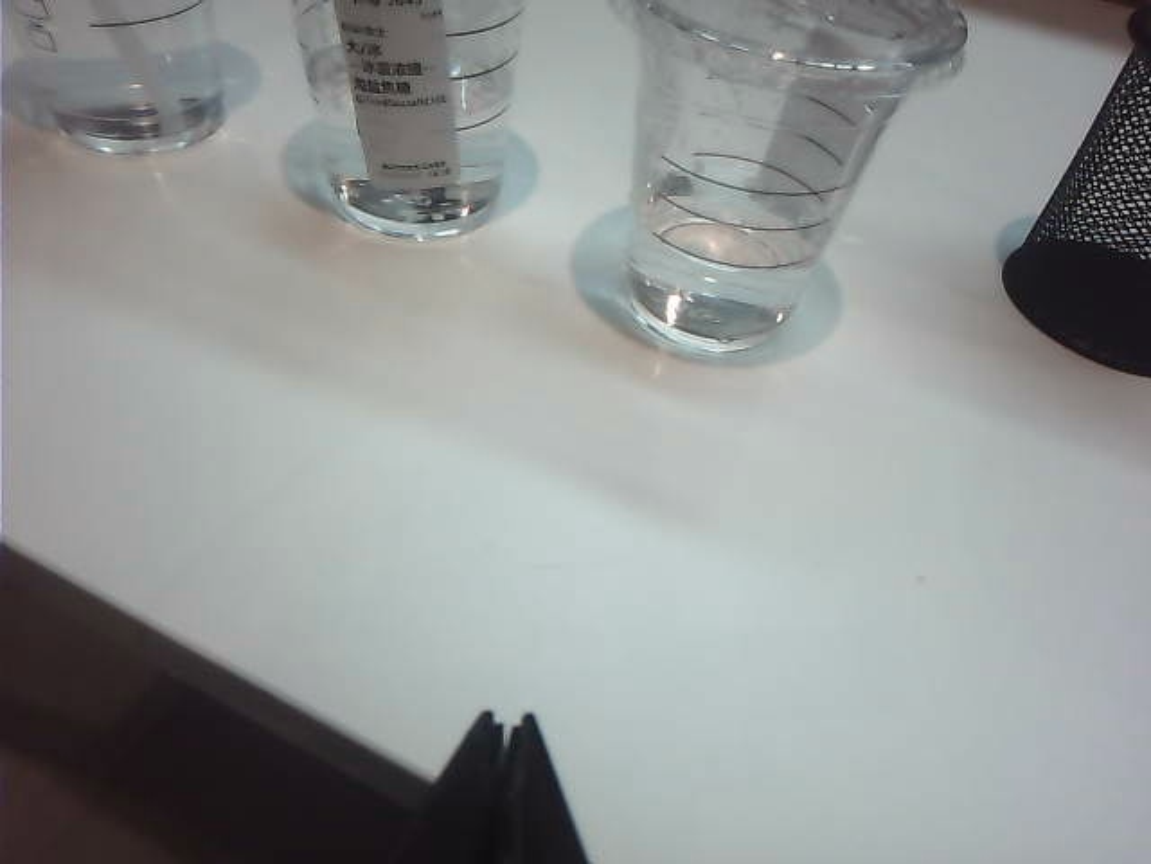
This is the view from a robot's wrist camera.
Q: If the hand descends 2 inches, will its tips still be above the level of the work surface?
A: yep
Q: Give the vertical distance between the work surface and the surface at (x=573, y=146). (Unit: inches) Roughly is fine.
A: 0 inches
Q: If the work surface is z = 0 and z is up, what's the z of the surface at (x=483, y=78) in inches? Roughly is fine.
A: 2 inches
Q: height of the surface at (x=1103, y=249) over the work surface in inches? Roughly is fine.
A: 1 inch
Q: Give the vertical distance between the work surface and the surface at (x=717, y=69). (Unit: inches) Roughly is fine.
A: 4 inches
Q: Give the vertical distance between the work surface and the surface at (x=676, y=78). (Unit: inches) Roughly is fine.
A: 3 inches
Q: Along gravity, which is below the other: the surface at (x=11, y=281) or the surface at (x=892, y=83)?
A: the surface at (x=11, y=281)
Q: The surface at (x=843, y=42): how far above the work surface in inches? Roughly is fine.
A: 4 inches
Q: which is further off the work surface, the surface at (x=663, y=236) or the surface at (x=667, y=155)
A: the surface at (x=667, y=155)
